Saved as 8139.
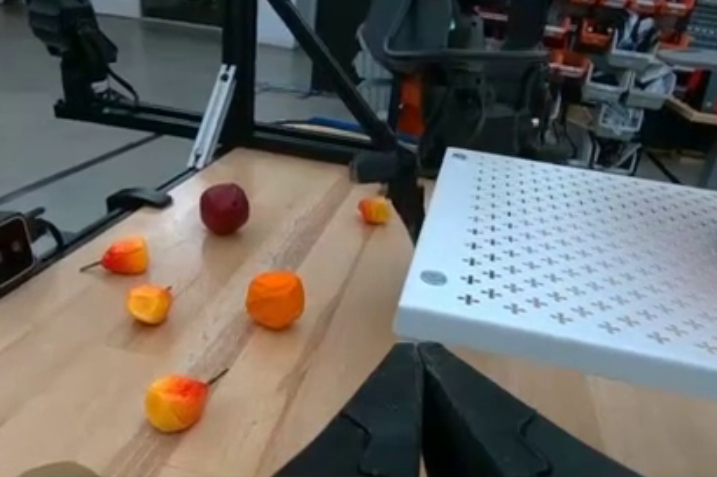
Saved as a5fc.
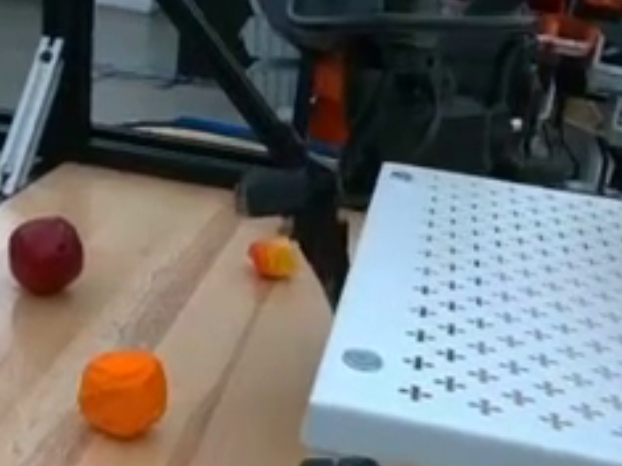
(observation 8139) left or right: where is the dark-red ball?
Left
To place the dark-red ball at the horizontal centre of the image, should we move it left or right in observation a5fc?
Right
